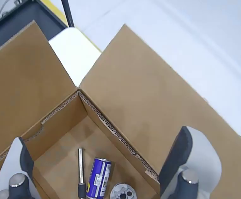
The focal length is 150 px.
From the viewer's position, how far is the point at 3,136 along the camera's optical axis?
217mm

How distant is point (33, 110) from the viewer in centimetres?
23.1

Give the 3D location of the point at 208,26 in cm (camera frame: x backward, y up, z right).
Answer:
(-138.5, 61.3, 73.7)

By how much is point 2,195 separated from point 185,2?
1.76 metres

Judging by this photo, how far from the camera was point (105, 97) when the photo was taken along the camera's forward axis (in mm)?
252

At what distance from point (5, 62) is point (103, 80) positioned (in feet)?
0.44

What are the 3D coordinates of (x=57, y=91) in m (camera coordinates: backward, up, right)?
(-0.246, 0.012, -0.104)

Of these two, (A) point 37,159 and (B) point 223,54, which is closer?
(A) point 37,159

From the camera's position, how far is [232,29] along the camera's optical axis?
139.8 cm

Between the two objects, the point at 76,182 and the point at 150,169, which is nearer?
the point at 150,169

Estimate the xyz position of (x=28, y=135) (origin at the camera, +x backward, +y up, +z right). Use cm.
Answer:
(-25.4, -6.5, -16.6)

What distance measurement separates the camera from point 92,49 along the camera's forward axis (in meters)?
0.48

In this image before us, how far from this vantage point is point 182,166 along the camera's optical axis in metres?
0.08

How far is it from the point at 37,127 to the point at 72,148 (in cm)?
14.5

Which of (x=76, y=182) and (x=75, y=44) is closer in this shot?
(x=76, y=182)

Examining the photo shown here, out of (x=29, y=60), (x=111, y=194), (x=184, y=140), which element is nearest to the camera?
(x=184, y=140)

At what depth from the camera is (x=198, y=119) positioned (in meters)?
0.21

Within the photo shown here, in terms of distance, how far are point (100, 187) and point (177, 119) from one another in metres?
0.23

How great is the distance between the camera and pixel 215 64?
4.149 feet

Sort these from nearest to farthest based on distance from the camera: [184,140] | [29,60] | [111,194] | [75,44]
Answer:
1. [184,140]
2. [29,60]
3. [111,194]
4. [75,44]

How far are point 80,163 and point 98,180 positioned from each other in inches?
2.68

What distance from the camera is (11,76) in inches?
7.15

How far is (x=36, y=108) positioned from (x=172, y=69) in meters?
0.21
